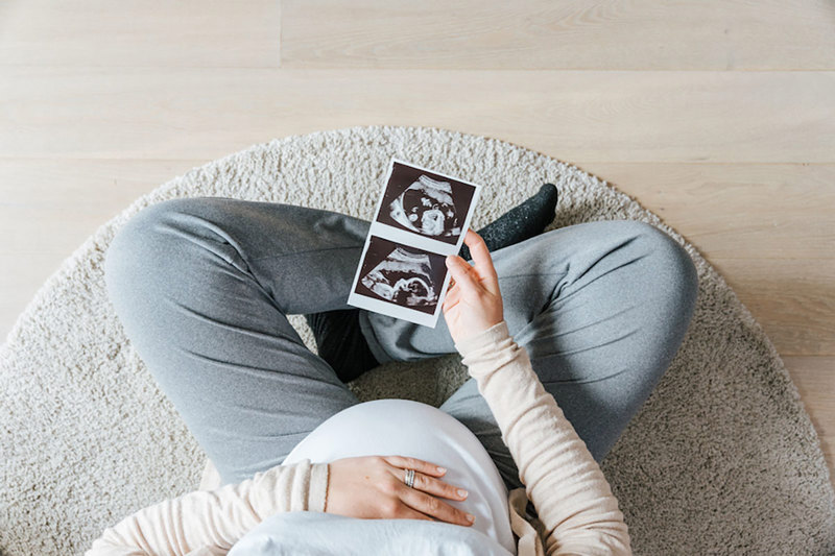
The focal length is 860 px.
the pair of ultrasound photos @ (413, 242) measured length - 19cm
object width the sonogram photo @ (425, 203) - 11cm
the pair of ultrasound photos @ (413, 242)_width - 12cm
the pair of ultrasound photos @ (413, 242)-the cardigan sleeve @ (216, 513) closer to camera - the cardigan sleeve
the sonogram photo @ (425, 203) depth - 113cm
